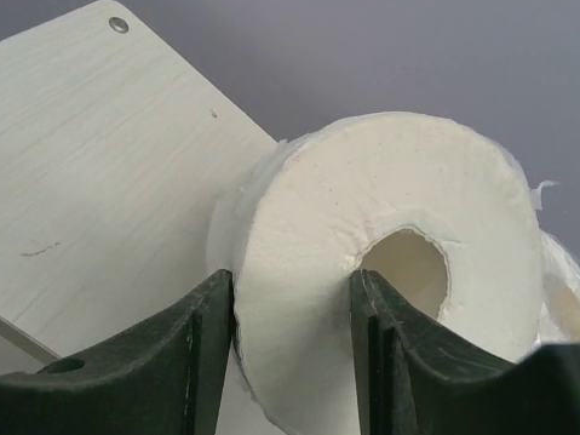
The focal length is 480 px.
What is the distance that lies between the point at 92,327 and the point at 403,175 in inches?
5.69

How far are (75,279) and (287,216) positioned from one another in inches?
4.65

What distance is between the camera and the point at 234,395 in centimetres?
22.5

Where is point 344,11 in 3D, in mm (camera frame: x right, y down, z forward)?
(36, -137, 316)

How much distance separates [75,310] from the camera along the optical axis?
0.665ft

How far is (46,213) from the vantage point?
21.6 centimetres

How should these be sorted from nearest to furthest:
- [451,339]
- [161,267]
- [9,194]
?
1. [451,339]
2. [9,194]
3. [161,267]

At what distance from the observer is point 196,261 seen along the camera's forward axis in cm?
24.9

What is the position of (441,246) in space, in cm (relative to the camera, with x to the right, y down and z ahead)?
(4.8, 0.9, 14.7)

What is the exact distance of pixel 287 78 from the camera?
35.4 cm

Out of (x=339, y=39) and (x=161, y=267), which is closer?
(x=161, y=267)

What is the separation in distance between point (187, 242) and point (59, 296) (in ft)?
0.22

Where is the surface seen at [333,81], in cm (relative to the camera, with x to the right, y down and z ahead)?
(3.2, -9.9, 34.6)

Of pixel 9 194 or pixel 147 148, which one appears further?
pixel 147 148

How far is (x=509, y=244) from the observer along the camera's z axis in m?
0.15

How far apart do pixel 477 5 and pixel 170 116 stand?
0.20 m

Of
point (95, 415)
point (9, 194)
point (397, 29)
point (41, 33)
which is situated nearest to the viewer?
point (95, 415)

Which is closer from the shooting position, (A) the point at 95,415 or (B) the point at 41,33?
(A) the point at 95,415

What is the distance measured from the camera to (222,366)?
13.4 centimetres

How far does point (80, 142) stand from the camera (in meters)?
0.24

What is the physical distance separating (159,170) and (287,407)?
0.16 m

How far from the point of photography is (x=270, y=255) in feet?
0.46

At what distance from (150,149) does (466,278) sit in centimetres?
18.7
